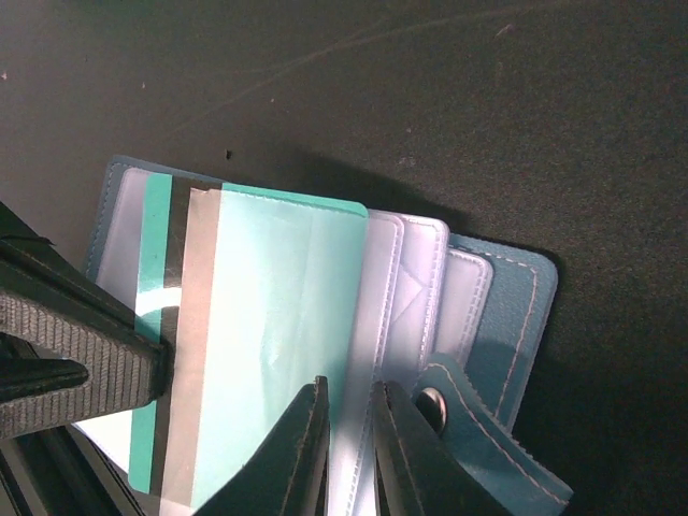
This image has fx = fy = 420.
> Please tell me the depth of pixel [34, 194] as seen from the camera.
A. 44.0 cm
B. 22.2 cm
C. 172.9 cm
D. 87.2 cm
B
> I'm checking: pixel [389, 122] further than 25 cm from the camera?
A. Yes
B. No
B
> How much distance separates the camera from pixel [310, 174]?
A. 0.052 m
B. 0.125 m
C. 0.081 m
B
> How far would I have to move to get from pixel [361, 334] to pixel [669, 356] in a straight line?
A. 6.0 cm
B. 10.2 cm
A
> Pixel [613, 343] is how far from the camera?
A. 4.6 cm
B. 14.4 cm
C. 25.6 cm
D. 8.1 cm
D
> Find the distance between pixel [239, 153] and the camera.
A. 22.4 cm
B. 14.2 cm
B
